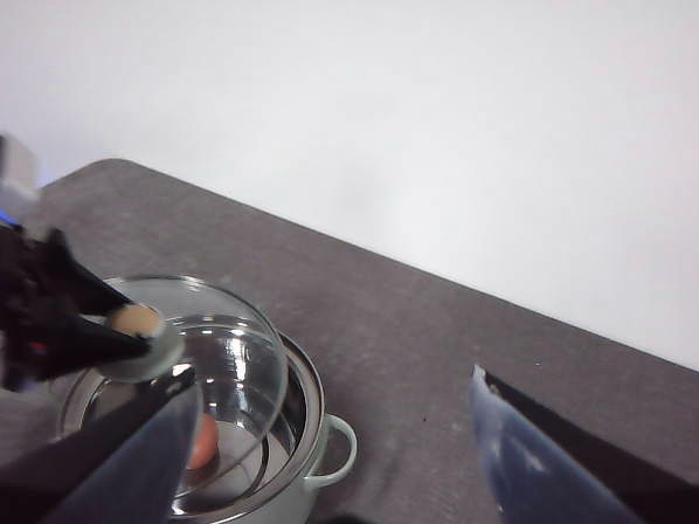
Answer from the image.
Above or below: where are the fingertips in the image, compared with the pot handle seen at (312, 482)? The fingertips appear above the pot handle seen at (312, 482) in the image.
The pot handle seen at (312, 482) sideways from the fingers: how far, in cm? 2.0 cm left.
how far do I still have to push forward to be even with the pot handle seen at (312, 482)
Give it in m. Looks like 0.251 m.
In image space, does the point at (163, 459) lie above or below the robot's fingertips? The point at (163, 459) appears below the robot's fingertips in the picture.
